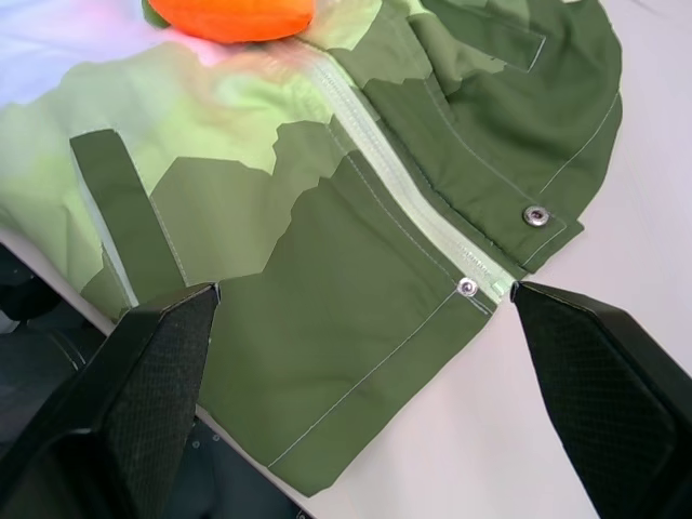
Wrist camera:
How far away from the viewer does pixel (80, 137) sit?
around 7.3 inches
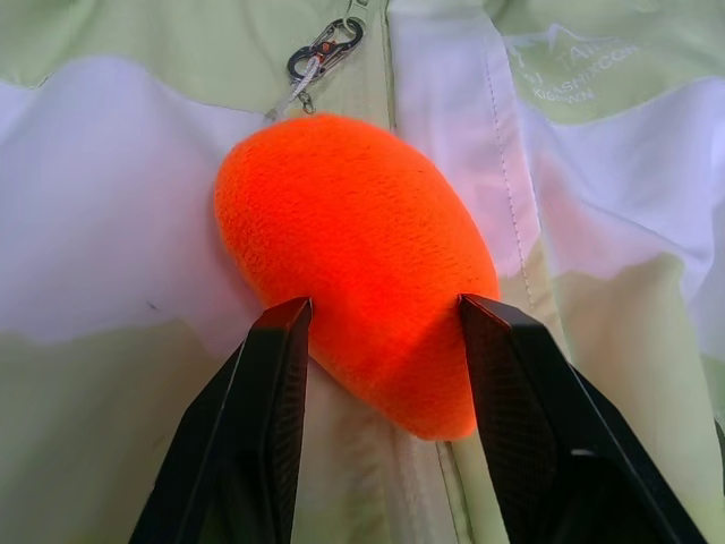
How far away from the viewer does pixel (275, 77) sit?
around 6.2 inches
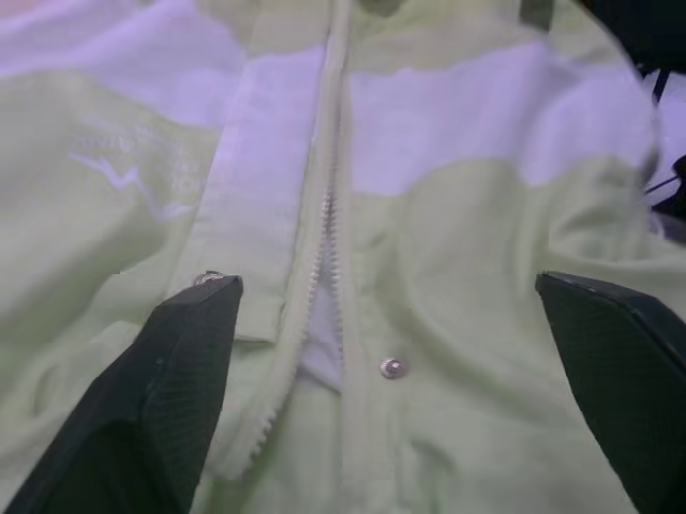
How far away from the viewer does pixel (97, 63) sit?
around 7.6 inches
